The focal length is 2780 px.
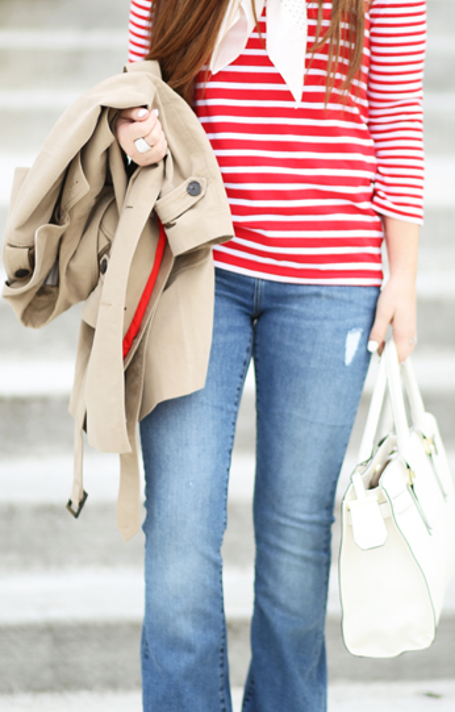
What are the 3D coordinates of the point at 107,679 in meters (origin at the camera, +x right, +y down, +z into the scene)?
(-0.27, 0.71, 6.18)

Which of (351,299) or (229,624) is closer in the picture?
(351,299)

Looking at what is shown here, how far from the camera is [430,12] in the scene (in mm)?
11198

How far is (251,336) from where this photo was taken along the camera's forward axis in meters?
4.55

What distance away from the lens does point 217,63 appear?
4380 millimetres

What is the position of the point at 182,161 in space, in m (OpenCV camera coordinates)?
(-0.07, -0.30, 4.29)

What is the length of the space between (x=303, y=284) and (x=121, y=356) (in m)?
0.34

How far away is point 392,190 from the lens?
4.54 meters

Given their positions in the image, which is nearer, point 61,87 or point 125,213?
point 125,213

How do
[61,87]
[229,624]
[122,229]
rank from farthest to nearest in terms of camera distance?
[61,87] → [229,624] → [122,229]

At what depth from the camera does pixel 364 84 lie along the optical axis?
179 inches

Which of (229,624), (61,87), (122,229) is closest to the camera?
(122,229)

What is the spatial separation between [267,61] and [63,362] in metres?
3.20

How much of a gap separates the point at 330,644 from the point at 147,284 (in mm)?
2210

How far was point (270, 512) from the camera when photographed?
458cm

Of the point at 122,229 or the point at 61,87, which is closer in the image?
the point at 122,229

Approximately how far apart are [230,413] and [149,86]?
572mm

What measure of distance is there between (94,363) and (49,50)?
6023 mm

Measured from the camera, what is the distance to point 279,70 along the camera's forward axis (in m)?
4.35

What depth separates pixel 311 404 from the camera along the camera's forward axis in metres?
4.46

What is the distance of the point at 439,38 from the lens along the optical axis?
10.9 metres

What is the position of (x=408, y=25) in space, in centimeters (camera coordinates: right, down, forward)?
(29, -53, 449)

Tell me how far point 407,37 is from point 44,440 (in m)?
2.79
